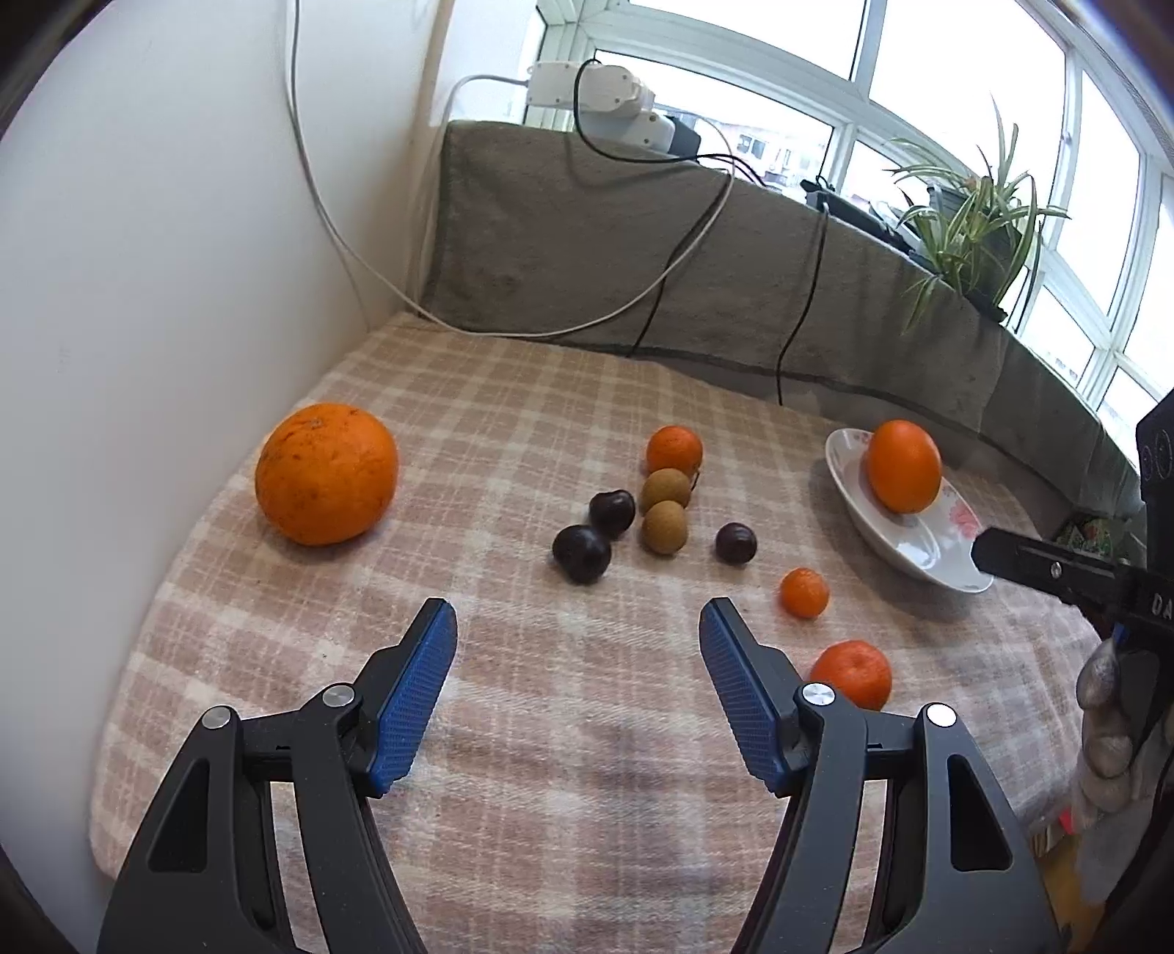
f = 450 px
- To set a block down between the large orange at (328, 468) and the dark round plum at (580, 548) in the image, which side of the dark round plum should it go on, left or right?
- Left.
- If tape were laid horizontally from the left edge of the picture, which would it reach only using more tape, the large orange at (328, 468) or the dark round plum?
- The dark round plum.
